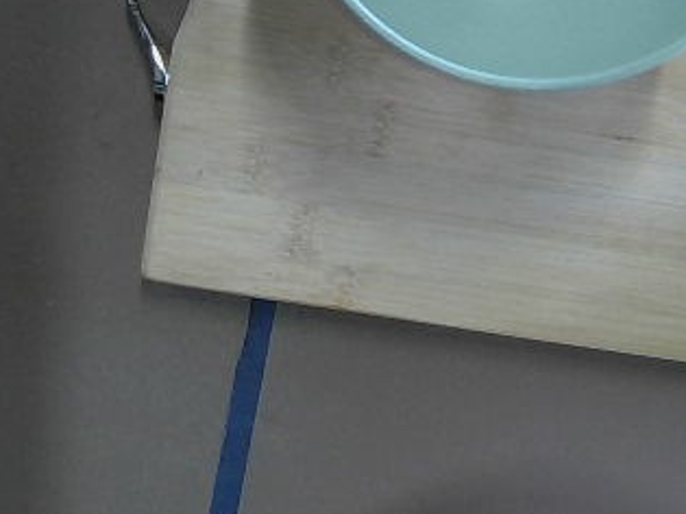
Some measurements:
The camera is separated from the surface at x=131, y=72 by 32.8 cm.
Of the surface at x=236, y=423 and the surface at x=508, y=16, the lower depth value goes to the surface at x=508, y=16.
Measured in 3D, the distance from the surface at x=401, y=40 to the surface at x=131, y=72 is 11.2 cm.
